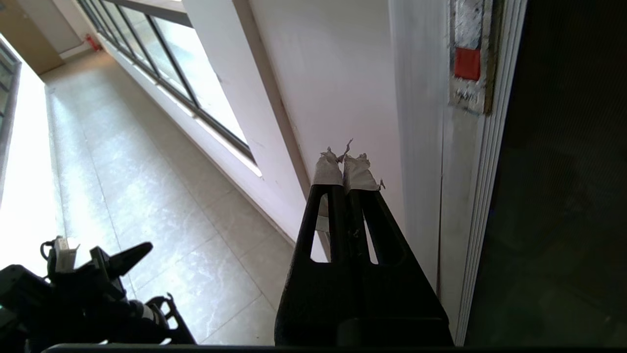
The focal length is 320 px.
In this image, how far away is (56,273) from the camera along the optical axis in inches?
18.81

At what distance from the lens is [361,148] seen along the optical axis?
0.65 metres

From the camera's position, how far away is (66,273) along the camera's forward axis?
1.595ft
